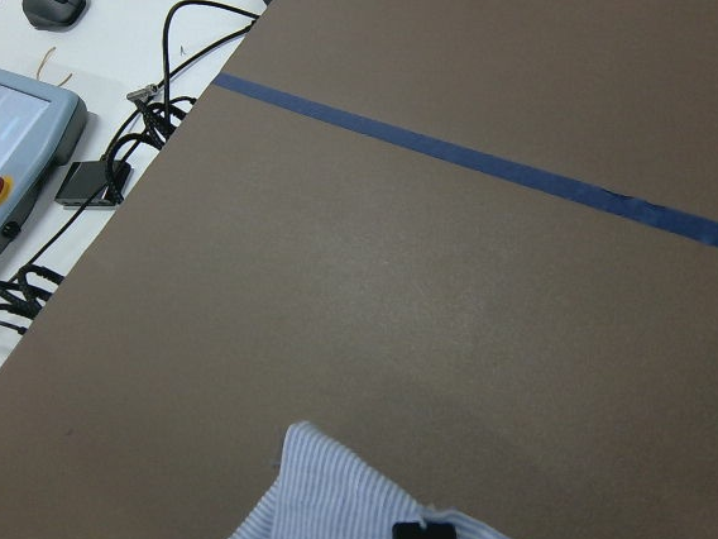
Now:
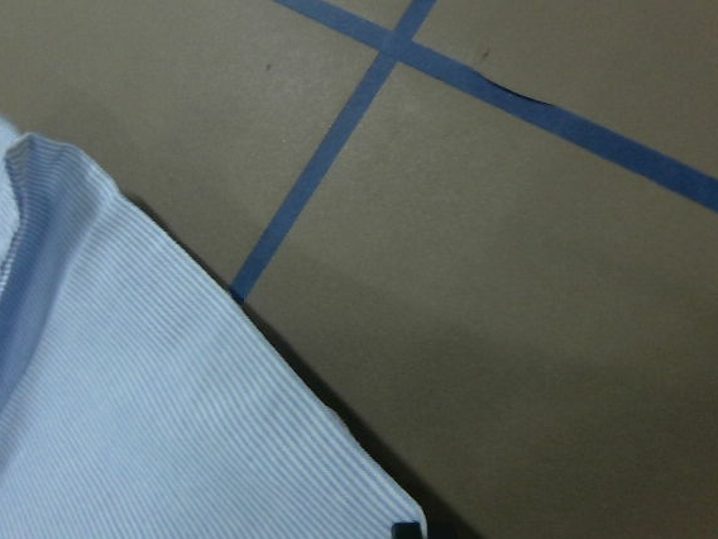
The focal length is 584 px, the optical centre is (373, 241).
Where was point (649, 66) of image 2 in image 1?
out of view
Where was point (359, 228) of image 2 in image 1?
out of view
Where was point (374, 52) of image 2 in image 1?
out of view
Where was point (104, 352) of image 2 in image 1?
out of view
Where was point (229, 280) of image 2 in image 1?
out of view
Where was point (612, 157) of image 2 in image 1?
out of view
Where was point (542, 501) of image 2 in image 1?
out of view
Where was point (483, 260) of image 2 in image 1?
out of view
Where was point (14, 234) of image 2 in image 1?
out of view
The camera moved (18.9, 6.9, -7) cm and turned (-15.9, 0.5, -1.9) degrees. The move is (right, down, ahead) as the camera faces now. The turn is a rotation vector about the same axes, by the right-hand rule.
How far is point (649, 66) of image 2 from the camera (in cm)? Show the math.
Same point in image 1: out of view, so can't triangulate
Depth by eye ~ 20.6 cm
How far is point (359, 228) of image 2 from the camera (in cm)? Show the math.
Same point in image 1: out of view, so can't triangulate
Depth by eye ~ 23.3 cm
